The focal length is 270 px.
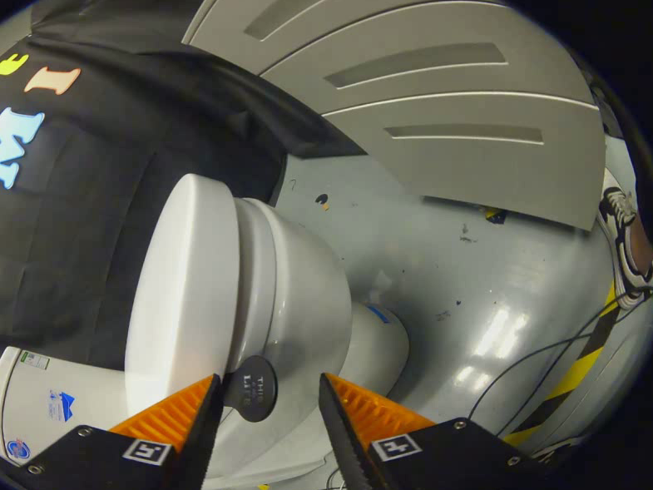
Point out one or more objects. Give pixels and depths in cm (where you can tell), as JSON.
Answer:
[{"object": "small dark round sticker", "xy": [250, 388]}, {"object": "single toilet", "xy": [299, 304]}, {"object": "grey floor", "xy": [482, 288], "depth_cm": 40.8}, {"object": "tank", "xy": [40, 404]}]

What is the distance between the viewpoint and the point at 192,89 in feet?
2.593

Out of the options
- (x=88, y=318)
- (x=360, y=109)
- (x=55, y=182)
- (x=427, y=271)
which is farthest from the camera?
(x=88, y=318)

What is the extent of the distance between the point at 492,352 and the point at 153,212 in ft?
3.442

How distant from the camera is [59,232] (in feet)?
2.002

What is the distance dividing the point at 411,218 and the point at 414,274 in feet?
0.464

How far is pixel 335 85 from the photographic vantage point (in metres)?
0.253

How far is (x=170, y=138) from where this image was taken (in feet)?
2.666

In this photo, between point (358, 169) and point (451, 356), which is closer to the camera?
point (451, 356)

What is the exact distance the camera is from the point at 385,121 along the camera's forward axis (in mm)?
294

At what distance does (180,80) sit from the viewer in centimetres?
74.8

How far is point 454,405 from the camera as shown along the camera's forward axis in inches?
13.27

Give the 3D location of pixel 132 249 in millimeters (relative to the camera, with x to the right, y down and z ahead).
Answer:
(-676, 8, 787)

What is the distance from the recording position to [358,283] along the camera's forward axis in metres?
0.590

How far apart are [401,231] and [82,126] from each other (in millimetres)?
1125

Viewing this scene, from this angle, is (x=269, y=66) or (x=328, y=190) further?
(x=328, y=190)

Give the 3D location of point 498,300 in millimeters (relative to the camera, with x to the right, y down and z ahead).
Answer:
(291, 94, 378)

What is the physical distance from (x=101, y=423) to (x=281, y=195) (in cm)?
92.5
